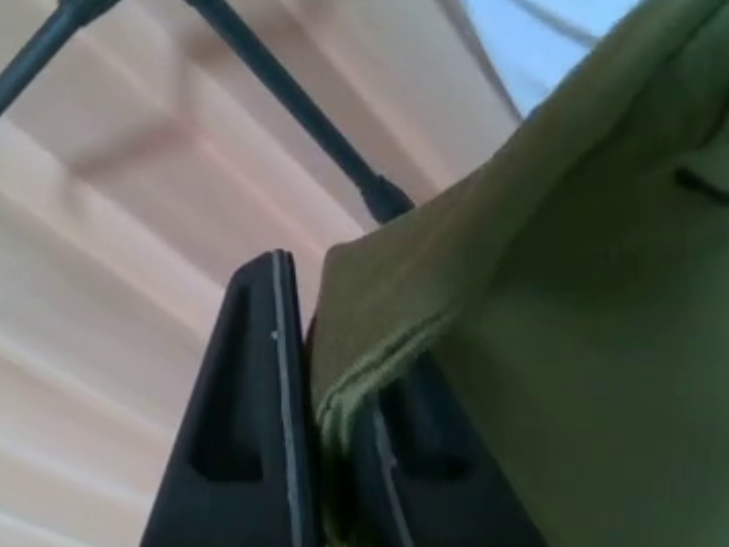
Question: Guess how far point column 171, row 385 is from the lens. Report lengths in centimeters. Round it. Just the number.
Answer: 93

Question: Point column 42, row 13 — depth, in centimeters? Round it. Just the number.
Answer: 61

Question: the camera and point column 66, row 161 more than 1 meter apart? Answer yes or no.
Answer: no

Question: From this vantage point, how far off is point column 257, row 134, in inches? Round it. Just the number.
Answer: 28

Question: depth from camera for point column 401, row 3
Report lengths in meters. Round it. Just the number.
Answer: 0.68

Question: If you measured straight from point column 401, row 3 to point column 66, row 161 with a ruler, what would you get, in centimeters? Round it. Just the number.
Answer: 37

